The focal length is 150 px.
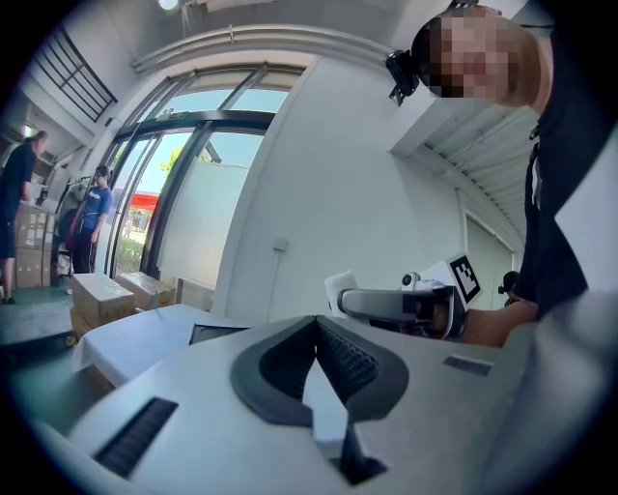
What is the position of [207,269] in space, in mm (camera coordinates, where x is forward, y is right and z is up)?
(1194, -972, -218)

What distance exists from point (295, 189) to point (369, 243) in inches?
26.28

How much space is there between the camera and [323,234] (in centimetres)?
100.6

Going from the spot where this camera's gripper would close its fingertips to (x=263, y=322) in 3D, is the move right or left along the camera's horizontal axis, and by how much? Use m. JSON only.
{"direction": "left", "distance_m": 0.327}

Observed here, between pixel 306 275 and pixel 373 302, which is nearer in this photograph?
pixel 373 302

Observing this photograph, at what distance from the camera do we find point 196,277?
1175 millimetres

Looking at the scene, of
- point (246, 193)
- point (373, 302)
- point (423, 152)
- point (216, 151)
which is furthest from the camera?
point (216, 151)

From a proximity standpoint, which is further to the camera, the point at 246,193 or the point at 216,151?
the point at 216,151

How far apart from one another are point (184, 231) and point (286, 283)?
3.916 ft

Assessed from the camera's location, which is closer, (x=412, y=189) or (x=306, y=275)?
(x=306, y=275)

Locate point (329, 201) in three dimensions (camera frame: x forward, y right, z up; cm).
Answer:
(104.1, 14.0, 32.7)

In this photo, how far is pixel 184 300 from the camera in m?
1.517

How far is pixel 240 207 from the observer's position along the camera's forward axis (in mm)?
951

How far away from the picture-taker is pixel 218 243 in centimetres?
122.5

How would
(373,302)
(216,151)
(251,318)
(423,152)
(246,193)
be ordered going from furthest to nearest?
(216,151), (423,152), (246,193), (251,318), (373,302)

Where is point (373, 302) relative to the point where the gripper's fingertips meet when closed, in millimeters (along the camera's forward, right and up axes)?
(15, 50, 1)

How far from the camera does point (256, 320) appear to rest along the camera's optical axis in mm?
884

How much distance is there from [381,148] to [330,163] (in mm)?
601

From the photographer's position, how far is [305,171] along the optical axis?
1051mm

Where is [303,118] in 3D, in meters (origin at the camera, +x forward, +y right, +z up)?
(1.123, -0.067, 1.211)

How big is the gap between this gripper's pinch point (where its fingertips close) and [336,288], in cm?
4.3

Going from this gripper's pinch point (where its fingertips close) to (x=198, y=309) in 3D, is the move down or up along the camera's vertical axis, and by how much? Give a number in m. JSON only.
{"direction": "down", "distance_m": 0.321}

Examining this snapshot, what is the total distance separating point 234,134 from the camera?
4.641 feet

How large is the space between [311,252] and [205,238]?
104.4 centimetres

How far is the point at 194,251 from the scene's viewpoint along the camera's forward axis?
3.909 feet

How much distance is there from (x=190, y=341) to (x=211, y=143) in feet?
7.185

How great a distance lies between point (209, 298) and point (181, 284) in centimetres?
59.4
